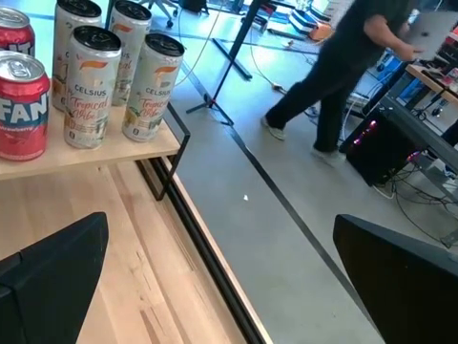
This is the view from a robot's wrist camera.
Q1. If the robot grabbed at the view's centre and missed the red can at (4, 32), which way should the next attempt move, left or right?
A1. left

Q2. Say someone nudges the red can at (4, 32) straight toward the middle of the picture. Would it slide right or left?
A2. right

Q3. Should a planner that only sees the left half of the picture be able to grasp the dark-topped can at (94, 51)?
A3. yes

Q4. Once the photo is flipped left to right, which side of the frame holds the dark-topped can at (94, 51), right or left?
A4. right

